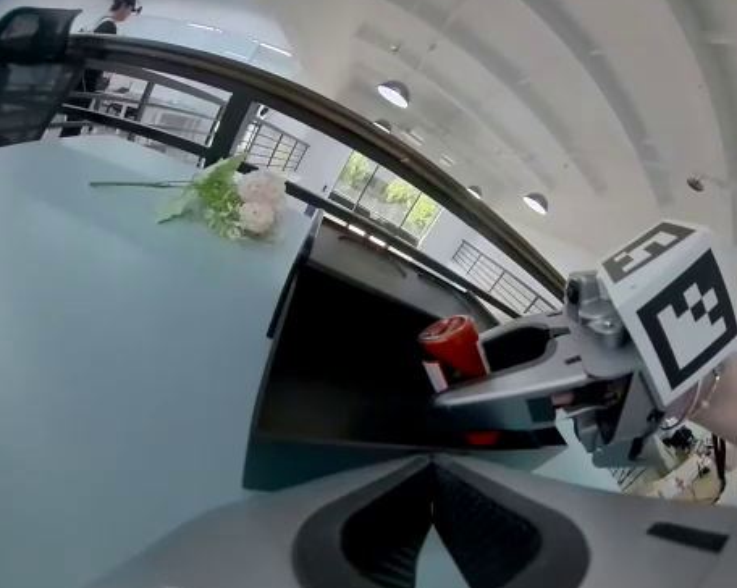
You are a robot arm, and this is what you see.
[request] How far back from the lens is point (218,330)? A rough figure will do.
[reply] 7 inches
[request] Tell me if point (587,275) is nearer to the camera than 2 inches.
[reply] no
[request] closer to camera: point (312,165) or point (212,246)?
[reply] point (212,246)
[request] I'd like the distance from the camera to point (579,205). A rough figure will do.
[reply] 168 inches
